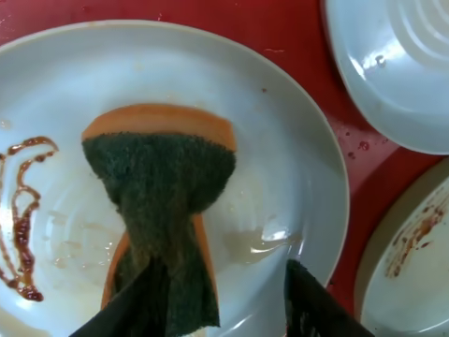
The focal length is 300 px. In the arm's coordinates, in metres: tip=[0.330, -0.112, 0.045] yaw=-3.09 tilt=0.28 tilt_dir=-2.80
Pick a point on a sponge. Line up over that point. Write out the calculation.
Sponge: pixel (160, 146)
Spot straight below the gripper: (193, 199)
Offset right in the picture ≈ -0.014 m
Offset up in the picture ≈ 0.037 m
Picture right, in the arm's axes = (cos(yaw), sin(yaw)) = (cos(-3.09), sin(-3.09)) = (-0.999, -0.052)
Picture up, in the arm's axes = (-sin(yaw), cos(yaw)) = (0.052, -0.999)
Move = offset right × picture right + offset up × picture up = -0.014 × (-0.999, -0.052) + 0.037 × (0.052, -0.999) = (0.016, -0.036) m
New position = tip + move = (0.330, -0.112) + (0.016, -0.036) = (0.346, -0.148) m
Length of the move = √(0.016² + (-0.036)²) = 0.039 m
Lined up to begin with (within 0.02 m)? 0.039 ≥ 0.02, so no
